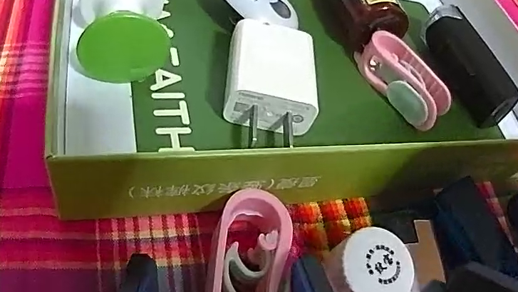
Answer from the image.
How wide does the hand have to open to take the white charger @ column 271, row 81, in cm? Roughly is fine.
~3 centimetres

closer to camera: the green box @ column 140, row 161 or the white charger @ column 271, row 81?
the green box

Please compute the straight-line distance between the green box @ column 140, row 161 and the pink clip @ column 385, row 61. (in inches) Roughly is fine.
~5 inches

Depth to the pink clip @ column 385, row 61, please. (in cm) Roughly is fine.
~18 centimetres

